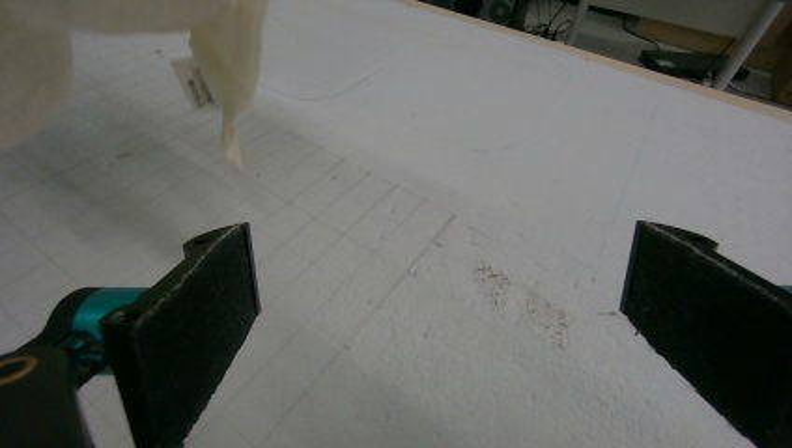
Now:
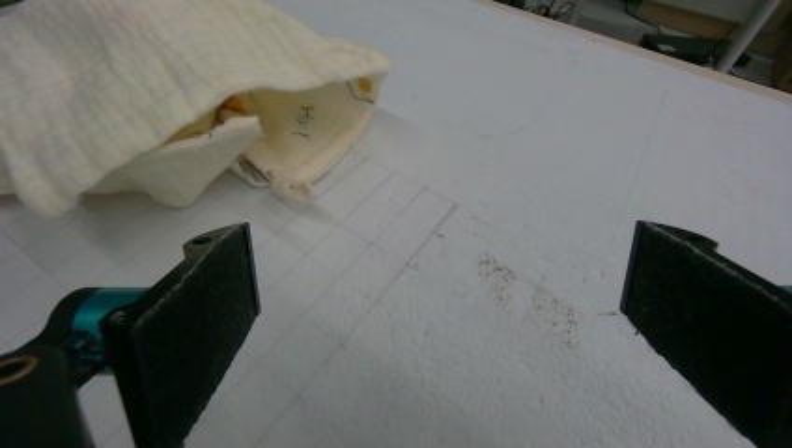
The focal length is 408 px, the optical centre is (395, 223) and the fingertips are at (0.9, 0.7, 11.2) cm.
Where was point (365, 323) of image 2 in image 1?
[367, 326]
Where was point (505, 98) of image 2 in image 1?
[500, 114]
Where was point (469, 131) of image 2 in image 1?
[466, 147]
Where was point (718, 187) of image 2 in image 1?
[707, 198]
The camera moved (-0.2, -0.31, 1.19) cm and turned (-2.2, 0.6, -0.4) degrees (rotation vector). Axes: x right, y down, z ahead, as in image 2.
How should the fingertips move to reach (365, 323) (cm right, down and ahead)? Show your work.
Same point in image 1: (367, 326)
Lens distortion: small
Without the rotation = (367, 326) rotated by (2.2, -0.6, 0.4) degrees = (362, 309)
Shift in y = 309 - 323 = -14 px
Pixels from centre = 309 - 223 = 86 px
Depth = (focal length * move down - pixels from centre * move ahead) / shift = (408 * (-0.31) - 86 * 1.19) / (-14) = (-126.48 - 102.34) / (-14) = -228.82 / (-14) = 16.3 cm
Right of the camera = (x - centre x) * depth / focal length = (365 - 395) * 16.3 / 408 = -1.2 cm
Down from the camera = (y - centre y) * depth / focal length = (323 - 223) * 16.3 / 408 = 4.0 cm
Offset = (right, down, depth) - fingertips = (-1.2, 4.0, 16.3) - (0.9, 0.7, 11.2) = (-2.1, 3.3, 5.1) cm
Would closing now pinch that exact spot? no
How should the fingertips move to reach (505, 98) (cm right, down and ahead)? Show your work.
Same point in image 1: (500, 114)
Lens distortion: small
Without the rotation = (500, 114) rotated by (2.2, -0.6, 0.4) degrees = (497, 98)
Shift in x = 497 - 505 = -8 px, too small to triangulate
Estimated depth ~ 28.5 cm
Right of the camera = (x - centre x) * depth / focal length = (505 - 395) * 28.5 / 408 = 7.7 cm
Down from the camera = (y - centre y) * depth / focal length = (98 - 223) * 28.5 / 408 = -8.7 cm
Offset = (right, down, depth) - fingertips = (7.7, -8.7, 28.5) - (0.9, 0.7, 11.2) = (6.8, -9.4, 17.3) cm
Would closing now pinch that exact spot? no
